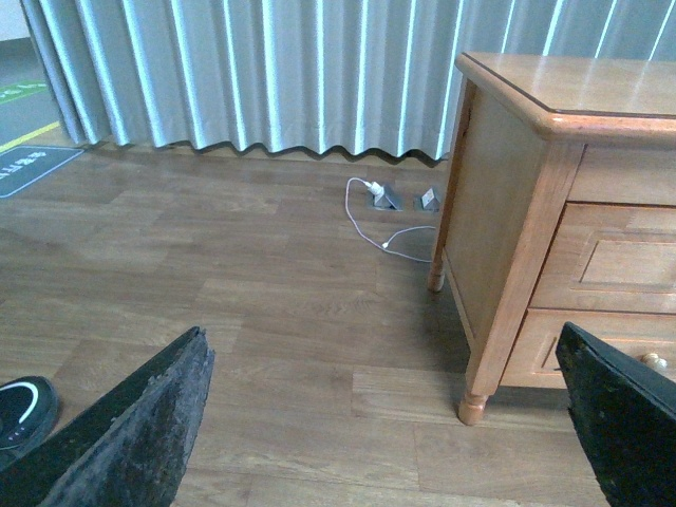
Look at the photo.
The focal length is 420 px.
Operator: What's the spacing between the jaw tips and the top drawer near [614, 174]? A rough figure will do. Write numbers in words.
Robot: forty-four centimetres
